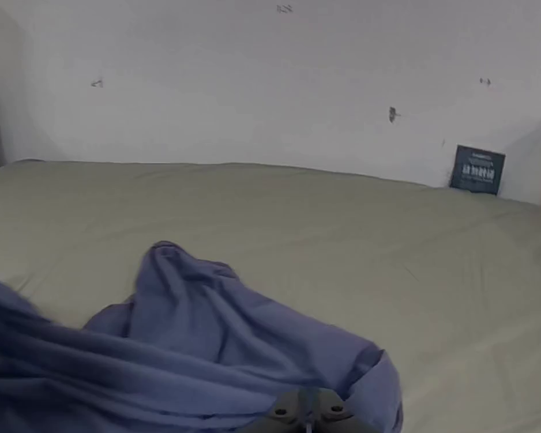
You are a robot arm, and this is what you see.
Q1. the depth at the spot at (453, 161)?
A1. About 90.2 cm

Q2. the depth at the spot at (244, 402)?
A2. About 23.3 cm

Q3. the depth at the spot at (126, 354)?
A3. About 26.5 cm

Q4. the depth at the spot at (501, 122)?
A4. About 81.8 cm

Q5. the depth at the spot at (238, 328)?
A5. About 30.8 cm

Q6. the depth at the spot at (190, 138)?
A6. About 102.5 cm

